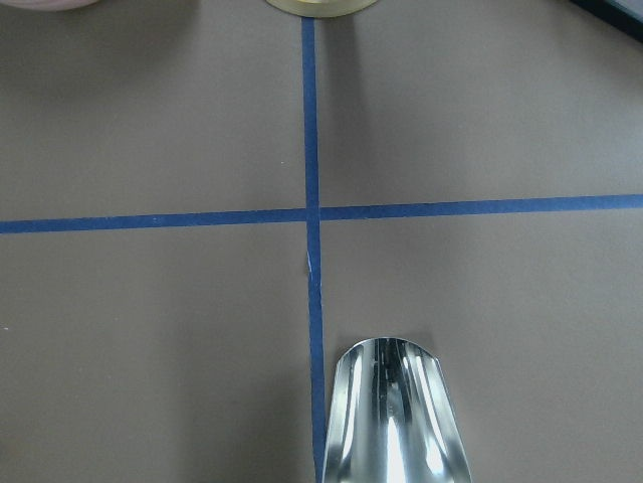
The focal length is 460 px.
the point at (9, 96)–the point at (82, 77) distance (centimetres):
6
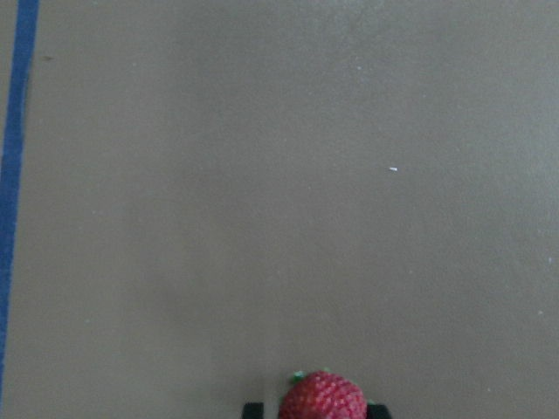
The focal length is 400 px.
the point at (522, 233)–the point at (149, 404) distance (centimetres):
17
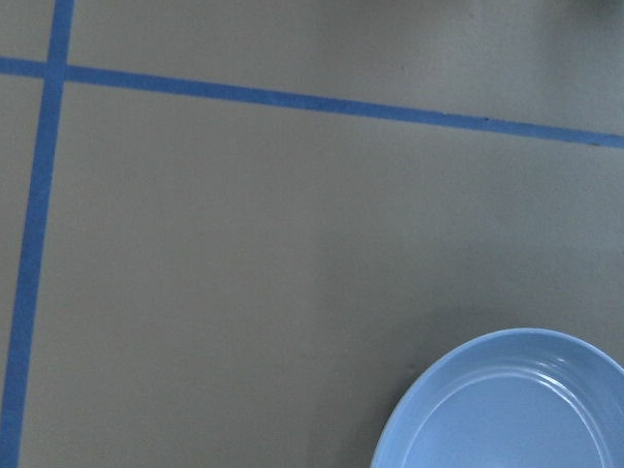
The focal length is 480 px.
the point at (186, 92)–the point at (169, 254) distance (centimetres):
9
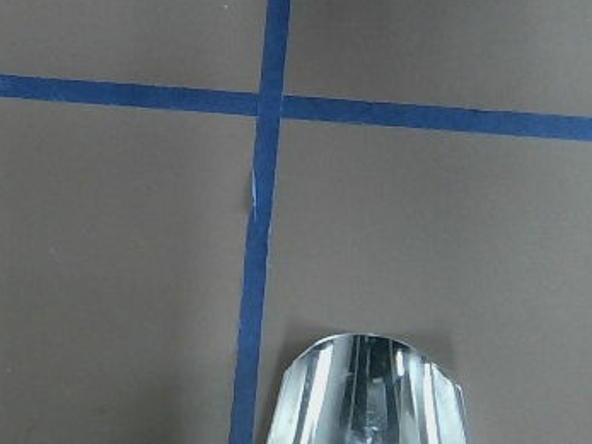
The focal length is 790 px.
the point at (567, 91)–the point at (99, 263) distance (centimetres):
21
